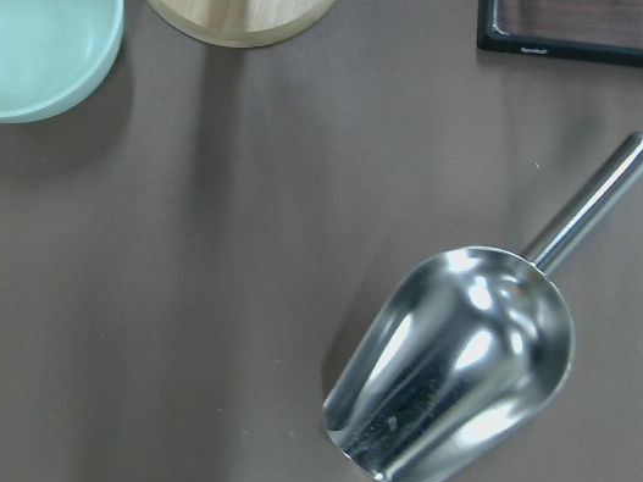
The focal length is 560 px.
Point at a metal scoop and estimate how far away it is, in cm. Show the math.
Position in the image: (465, 353)
Opposite edges: (453, 250), (569, 366)
Span in pixels = √((569 − 453)² + (366 − 250)²) = 164 px
Physical span ≈ 8.5 cm
Depth = focal length × physical span ÷ span in pixels = 560 × 8.5 ÷ 164 = 29.0 cm
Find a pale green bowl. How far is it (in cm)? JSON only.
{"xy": [1, 11], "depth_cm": 36.1}
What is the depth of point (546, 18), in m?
0.37
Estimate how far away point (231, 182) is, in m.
0.35
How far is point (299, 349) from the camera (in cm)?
33.9
